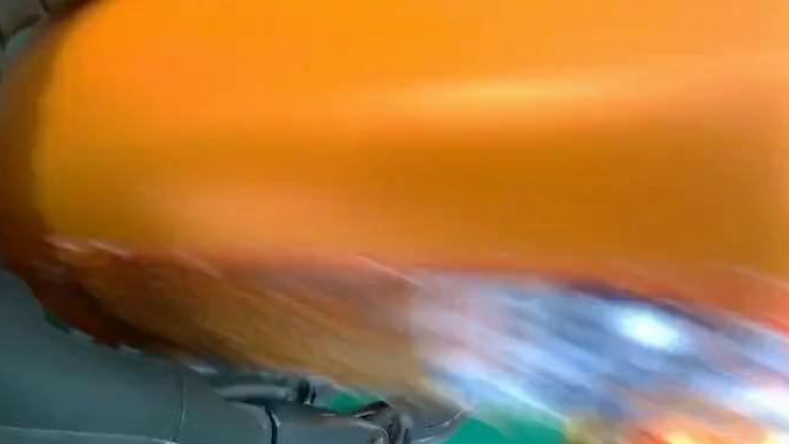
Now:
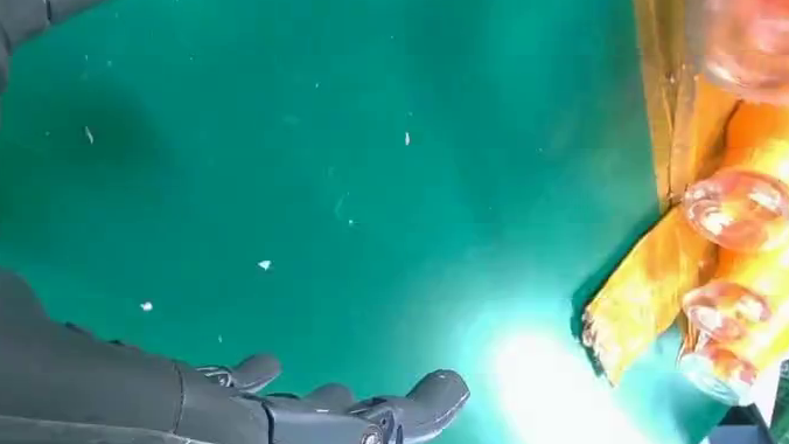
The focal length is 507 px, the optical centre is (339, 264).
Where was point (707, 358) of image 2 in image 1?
out of view
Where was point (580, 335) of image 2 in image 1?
out of view
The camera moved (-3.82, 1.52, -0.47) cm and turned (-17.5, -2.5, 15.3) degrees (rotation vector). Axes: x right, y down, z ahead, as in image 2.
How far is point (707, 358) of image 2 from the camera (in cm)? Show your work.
Same point in image 1: out of view, so can't triangulate
Depth: about 48.1 cm
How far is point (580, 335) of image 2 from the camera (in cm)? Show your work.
Same point in image 1: out of view, so can't triangulate
Depth: about 38.8 cm
